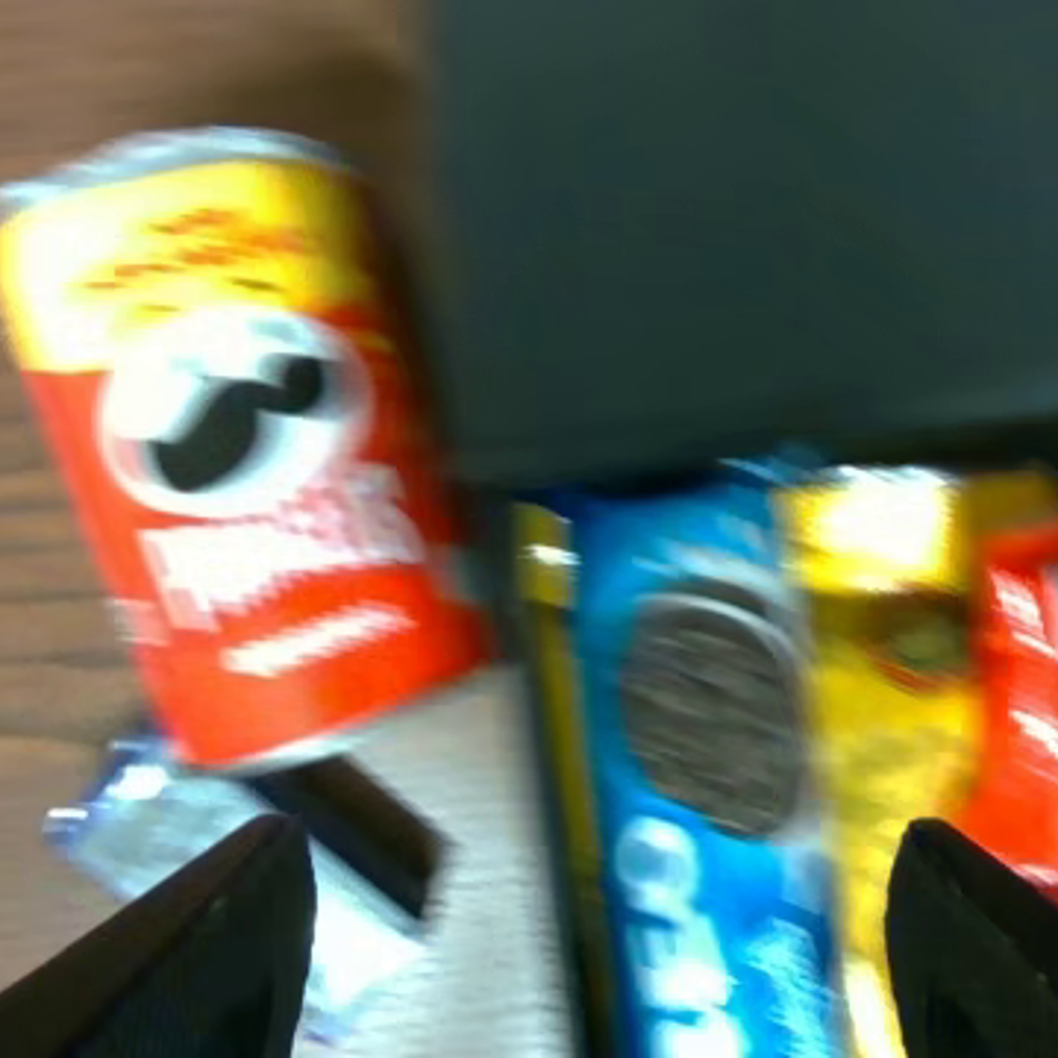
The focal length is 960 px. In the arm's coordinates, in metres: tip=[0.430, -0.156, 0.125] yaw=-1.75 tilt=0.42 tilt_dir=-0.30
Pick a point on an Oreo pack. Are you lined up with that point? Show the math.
Oreo pack: at (659, 601)
Going straight down, the gripper lands at: (563, 697)
Offset right in the picture ≈ 0.017 m
Offset up in the picture ≈ 0.018 m
Picture right, in the arm's axes = (cos(yaw), sin(yaw)) = (cos(-1.75), sin(-1.75)) = (-0.178, -0.984)
Picture up, in the arm's axes = (-sin(yaw), cos(yaw)) = (0.984, -0.178)
Move = offset right × picture right + offset up × picture up = 0.017 × (-0.178, -0.984) + 0.018 × (0.984, -0.178) = (0.015, -0.020) m
New position = tip + move = (0.430, -0.156) + (0.015, -0.020) = (0.445, -0.176) m
Distance to move = √(0.015² + (-0.020)²) = 0.025 m
Lined up (within 0.02 m)? 0.025 ≥ 0.02, so no
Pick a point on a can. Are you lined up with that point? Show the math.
Can: at (210, 351)
Going straight down, the gripper lands at: (563, 697)
Offset right in the picture ≈ -0.057 m
Offset up in the picture ≈ 0.059 m
Picture right, in the arm's axes = (cos(yaw), sin(yaw)) = (cos(-1.75), sin(-1.75)) = (-0.178, -0.984)
Picture up, in the arm's axes = (-sin(yaw), cos(yaw)) = (0.984, -0.178)
Move = offset right × picture right + offset up × picture up = -0.057 × (-0.178, -0.984) + 0.059 × (0.984, -0.178) = (0.068, 0.046) m
New position = tip + move = (0.430, -0.156) + (0.068, 0.046) = (0.498, -0.110) m
Distance to move = √(0.068² + 0.046²) = 0.082 m
Lined up (within 0.02 m)? 0.082 ≥ 0.02, so no
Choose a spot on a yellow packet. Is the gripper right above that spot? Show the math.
Yellow packet: at (889, 524)
Going straight down, the gripper lands at: (563, 697)
Offset right in the picture ≈ 0.072 m
Offset up in the picture ≈ 0.030 m
Picture right, in the arm's axes = (cos(yaw), sin(yaw)) = (cos(-1.75), sin(-1.75)) = (-0.178, -0.984)
Picture up, in the arm's axes = (-sin(yaw), cos(yaw)) = (0.984, -0.178)
Move = offset right × picture right + offset up × picture up = 0.072 × (-0.178, -0.984) + 0.030 × (0.984, -0.178) = (0.017, -0.076) m
New position = tip + move = (0.430, -0.156) + (0.017, -0.076) = (0.447, -0.232) m
Distance to move = √(0.017² + (-0.076)²) = 0.078 m
Lined up (within 0.02 m)? 0.078 ≥ 0.02, so no
